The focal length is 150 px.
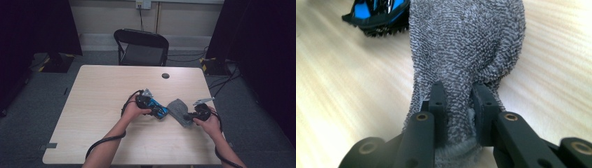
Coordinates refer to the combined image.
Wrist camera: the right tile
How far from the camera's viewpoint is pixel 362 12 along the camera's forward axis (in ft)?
0.48

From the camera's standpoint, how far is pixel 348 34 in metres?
0.18

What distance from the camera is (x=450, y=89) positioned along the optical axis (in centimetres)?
8.6

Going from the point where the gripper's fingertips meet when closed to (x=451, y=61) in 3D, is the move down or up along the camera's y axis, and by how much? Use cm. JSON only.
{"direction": "up", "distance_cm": 2.0}

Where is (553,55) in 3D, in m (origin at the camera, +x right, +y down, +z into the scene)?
(0.093, -0.024, 0.127)

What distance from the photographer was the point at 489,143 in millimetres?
75

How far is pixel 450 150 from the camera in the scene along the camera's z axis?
7.6 cm

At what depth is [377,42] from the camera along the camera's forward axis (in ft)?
0.55

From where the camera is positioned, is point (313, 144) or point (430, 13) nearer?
point (430, 13)

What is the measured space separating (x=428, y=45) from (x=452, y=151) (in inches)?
2.74

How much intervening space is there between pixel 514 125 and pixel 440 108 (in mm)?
32

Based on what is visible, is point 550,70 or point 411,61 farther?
point 411,61

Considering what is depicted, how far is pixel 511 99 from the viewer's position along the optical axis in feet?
0.40

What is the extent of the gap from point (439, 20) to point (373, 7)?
0.09 m

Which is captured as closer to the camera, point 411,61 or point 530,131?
point 530,131

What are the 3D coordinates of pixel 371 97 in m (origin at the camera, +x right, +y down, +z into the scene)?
(-0.069, 0.012, 0.144)

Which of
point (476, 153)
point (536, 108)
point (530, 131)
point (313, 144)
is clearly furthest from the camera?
point (313, 144)

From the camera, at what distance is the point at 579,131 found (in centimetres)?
10.5

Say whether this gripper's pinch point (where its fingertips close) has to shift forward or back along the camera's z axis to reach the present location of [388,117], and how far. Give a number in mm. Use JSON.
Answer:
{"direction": "forward", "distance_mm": 21}

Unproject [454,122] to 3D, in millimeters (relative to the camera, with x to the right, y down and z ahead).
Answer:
(5, 20, 80)

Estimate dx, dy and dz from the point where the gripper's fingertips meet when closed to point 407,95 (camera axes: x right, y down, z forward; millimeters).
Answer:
(-42, 4, 25)

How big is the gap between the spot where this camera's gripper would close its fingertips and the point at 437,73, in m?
0.02

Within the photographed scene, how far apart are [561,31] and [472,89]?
11.0 cm

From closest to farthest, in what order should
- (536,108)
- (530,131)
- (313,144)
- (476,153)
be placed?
(530,131), (476,153), (536,108), (313,144)

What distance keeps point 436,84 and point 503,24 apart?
0.06 m

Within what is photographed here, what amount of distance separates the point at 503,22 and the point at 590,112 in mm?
91

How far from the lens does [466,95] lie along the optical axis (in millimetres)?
86
